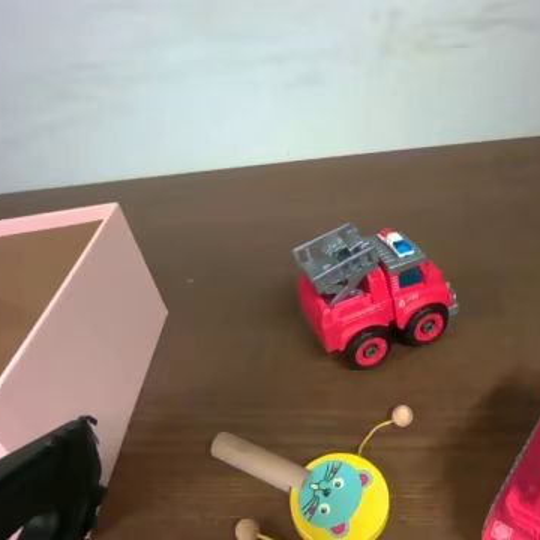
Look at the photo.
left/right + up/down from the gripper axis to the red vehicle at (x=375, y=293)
2.5cm right, then 6.8cm down
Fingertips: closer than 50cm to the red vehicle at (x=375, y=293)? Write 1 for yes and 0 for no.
1
